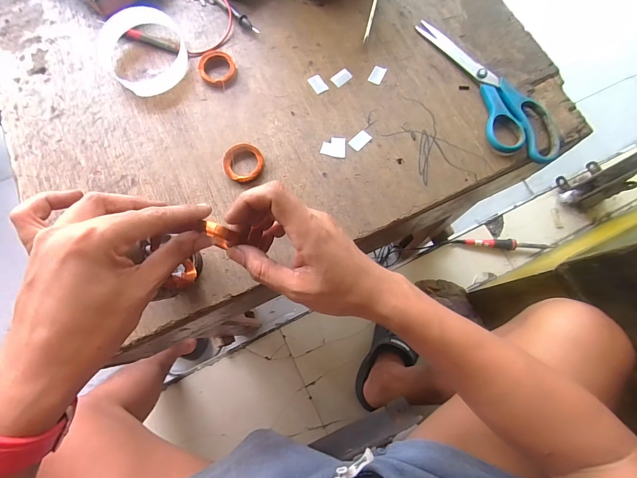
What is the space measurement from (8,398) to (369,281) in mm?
233

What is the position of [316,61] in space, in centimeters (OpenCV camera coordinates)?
(-0.2, -22.5, 40.4)

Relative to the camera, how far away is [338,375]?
76.2 cm

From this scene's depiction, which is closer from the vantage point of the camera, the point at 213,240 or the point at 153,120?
the point at 213,240

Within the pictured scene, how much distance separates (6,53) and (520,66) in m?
0.65

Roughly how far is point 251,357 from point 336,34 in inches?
27.09

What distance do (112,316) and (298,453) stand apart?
0.37 meters

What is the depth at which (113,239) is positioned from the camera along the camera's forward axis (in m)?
0.20

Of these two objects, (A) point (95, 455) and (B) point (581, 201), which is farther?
(B) point (581, 201)

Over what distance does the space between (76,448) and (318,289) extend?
394 millimetres

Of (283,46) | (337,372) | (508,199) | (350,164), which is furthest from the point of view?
(508,199)

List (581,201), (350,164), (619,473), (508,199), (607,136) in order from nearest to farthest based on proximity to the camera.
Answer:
(619,473) < (350,164) < (581,201) < (508,199) < (607,136)

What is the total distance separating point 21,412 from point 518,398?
13.19 inches

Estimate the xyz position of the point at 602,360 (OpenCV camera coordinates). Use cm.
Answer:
(28.7, 12.2, 32.2)

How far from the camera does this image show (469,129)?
37.7cm

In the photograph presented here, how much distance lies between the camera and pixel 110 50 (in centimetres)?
40.7

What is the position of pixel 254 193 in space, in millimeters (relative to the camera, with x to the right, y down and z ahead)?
(-47, -33, 232)

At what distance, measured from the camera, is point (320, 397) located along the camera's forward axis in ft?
2.46

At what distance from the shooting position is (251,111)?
38.4 centimetres

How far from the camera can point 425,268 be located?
83.2 cm

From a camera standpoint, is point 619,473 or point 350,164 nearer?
point 619,473

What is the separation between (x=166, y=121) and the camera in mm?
381

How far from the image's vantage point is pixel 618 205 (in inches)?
36.29
